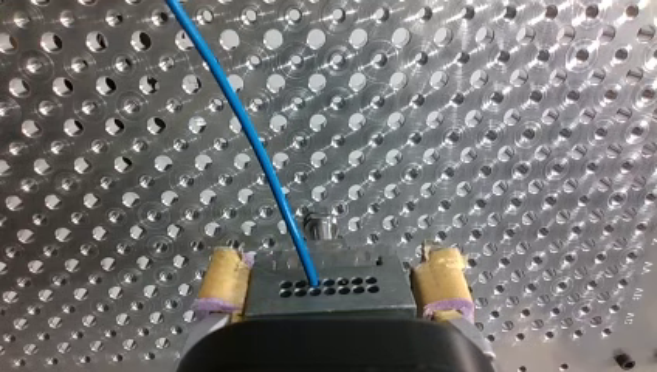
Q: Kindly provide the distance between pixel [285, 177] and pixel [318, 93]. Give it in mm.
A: 48 mm
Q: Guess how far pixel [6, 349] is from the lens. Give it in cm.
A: 28.6 cm
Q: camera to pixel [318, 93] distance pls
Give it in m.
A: 0.229 m
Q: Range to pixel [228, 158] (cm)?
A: 24.1 cm
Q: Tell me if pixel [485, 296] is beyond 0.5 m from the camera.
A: no
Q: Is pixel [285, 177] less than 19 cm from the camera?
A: no
